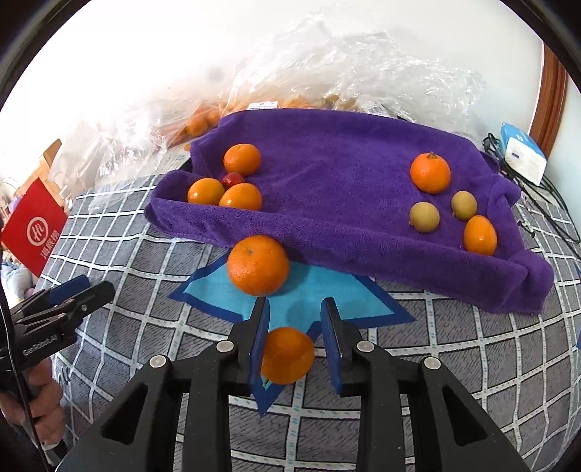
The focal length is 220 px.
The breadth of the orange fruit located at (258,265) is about 38 mm.
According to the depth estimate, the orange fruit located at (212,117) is 332 mm from the camera.
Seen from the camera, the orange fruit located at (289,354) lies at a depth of 101 mm.
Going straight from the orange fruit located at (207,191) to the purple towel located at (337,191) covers 115 mm.
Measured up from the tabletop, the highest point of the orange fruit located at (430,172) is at 42 mm.
